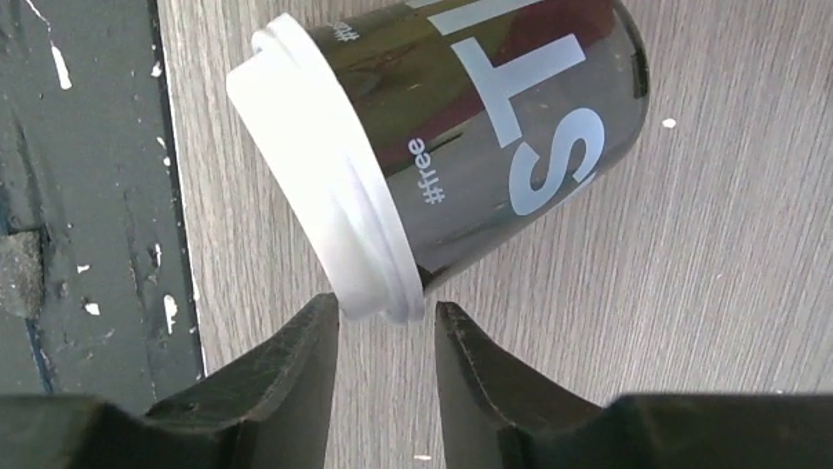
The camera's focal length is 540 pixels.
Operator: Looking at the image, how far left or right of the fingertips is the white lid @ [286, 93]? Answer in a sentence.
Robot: Centering the tool tip on the white lid @ [286, 93] calls for a sideways translation of 19 mm to the left.
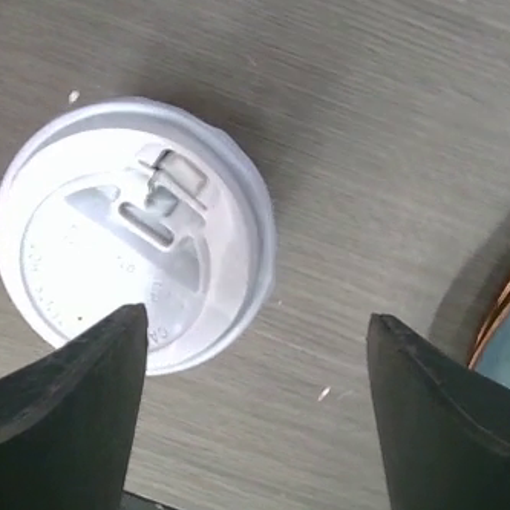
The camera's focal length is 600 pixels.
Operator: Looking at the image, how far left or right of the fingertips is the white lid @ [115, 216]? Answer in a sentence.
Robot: Centering the tool tip on the white lid @ [115, 216] calls for a sideways translation of 43 mm to the left.
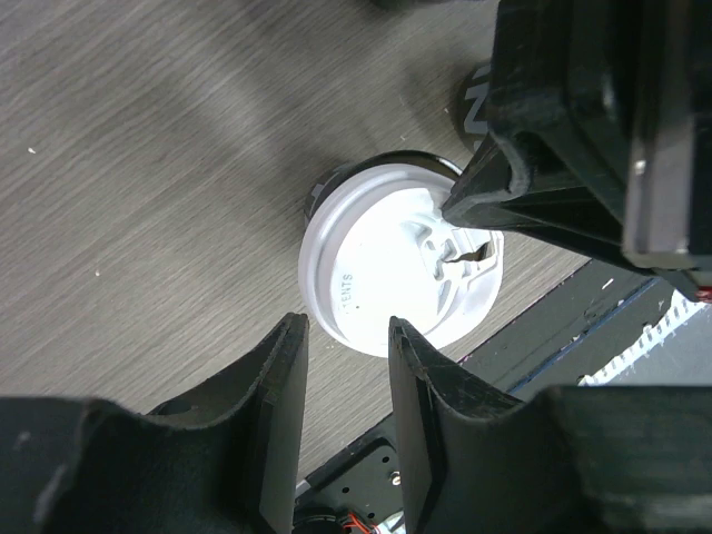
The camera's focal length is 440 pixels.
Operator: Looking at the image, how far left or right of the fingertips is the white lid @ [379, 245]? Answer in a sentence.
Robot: Centering the tool tip on the white lid @ [379, 245] calls for a sideways translation of 13 mm to the right.
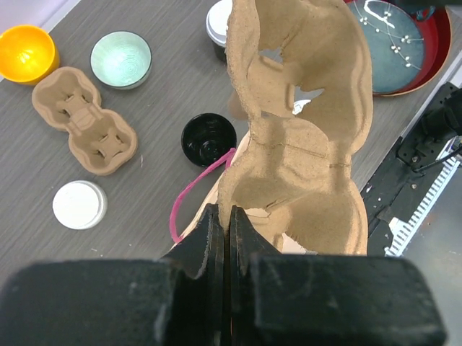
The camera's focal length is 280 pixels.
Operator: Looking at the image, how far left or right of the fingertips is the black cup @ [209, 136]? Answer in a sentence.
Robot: Centering the tool tip on the black cup @ [209, 136] calls for a sideways translation of 33 mm to the left.
